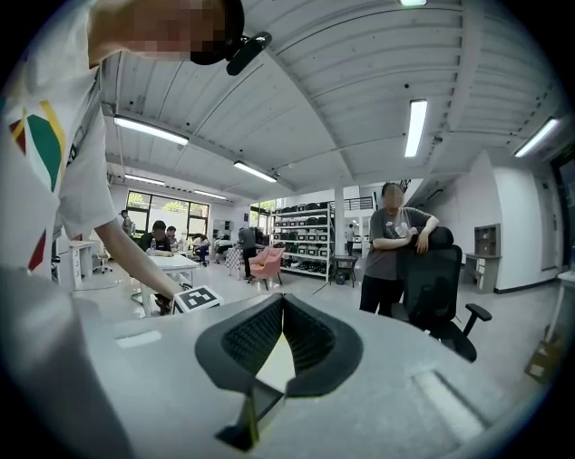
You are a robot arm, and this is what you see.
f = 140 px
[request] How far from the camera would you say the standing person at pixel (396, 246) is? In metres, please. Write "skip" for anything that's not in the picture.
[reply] ~0.89 m.
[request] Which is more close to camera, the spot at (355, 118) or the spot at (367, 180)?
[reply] The spot at (355, 118).
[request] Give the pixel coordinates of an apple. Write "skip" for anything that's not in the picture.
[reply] skip
